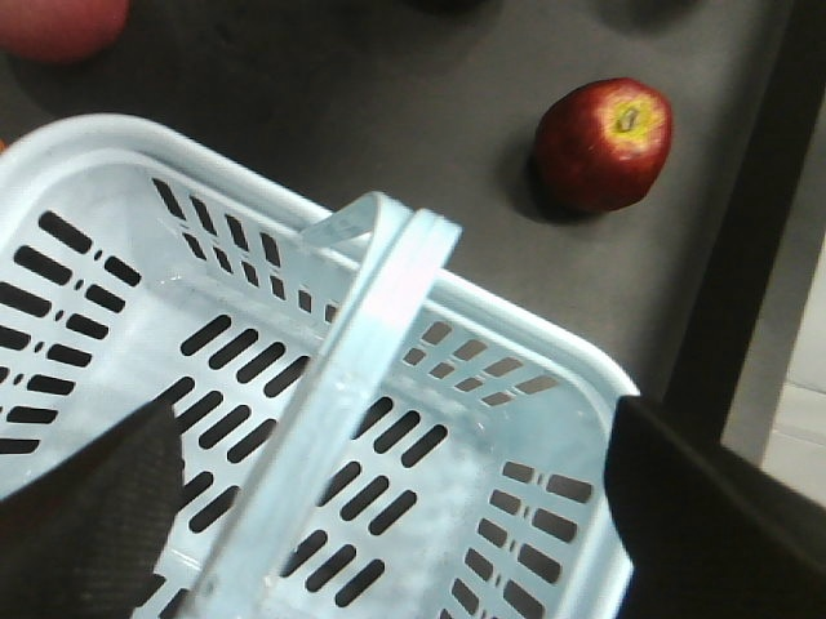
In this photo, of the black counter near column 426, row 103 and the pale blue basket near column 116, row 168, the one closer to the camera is the pale blue basket.
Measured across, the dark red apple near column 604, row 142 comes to 0.076 m.
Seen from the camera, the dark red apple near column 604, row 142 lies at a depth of 0.348 m.
